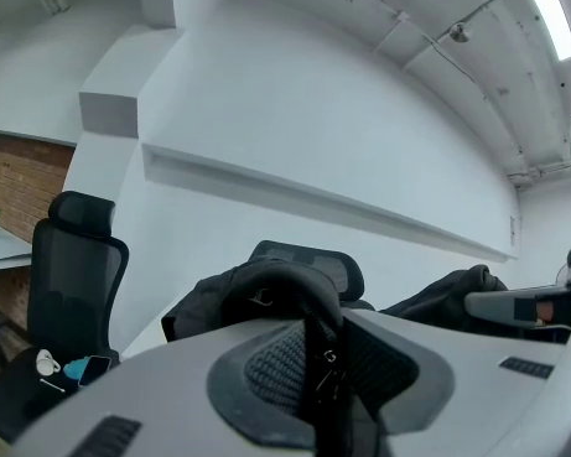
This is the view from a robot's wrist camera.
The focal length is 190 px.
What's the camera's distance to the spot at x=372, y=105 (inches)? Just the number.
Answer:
43.9
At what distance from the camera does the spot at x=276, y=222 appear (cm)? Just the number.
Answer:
106.2
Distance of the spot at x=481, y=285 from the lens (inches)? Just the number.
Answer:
5.0
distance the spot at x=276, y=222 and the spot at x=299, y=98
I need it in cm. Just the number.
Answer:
75.7
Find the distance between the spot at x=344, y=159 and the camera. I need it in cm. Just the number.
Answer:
102.8
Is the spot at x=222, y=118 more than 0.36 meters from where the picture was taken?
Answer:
yes
